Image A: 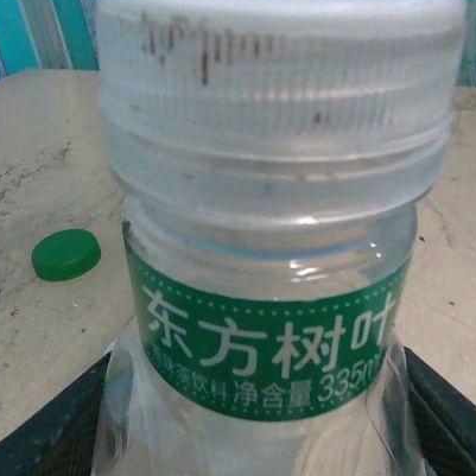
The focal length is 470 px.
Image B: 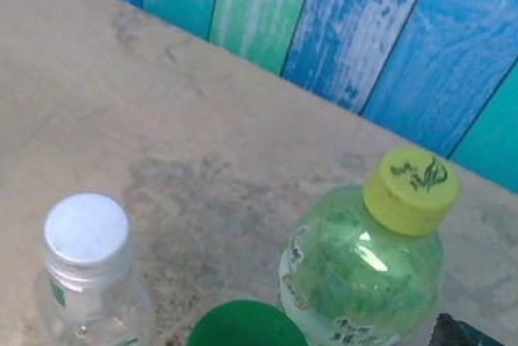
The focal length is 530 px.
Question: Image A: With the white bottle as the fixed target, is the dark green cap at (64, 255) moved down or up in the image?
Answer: up

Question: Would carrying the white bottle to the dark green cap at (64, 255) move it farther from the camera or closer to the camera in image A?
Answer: farther

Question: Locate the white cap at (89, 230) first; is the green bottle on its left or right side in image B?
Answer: right

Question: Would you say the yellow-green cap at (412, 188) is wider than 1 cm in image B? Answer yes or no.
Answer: Yes.

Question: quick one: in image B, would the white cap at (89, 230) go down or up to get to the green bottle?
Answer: down

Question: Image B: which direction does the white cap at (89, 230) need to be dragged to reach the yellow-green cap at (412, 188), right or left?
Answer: right

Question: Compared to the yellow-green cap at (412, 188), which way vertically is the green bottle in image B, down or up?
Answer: down

